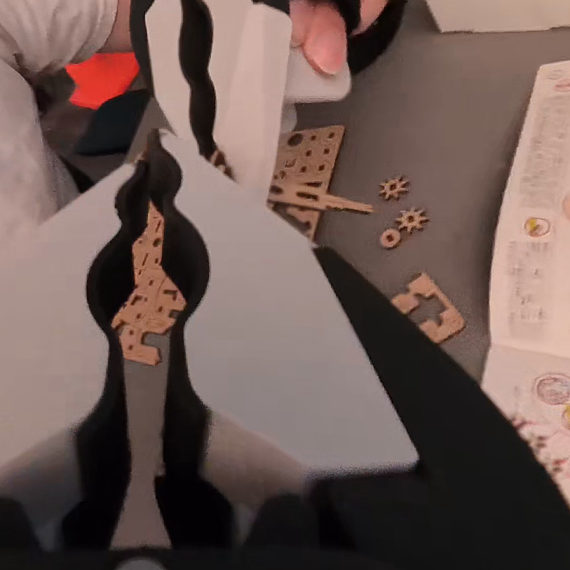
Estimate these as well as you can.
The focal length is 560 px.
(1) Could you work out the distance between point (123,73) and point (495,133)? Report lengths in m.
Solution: Approximately 1.873 m
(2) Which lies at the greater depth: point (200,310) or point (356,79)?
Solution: Point (356,79)
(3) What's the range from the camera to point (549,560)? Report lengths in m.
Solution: Approximately 0.069 m
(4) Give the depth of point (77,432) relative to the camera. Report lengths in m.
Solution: Approximately 0.068 m
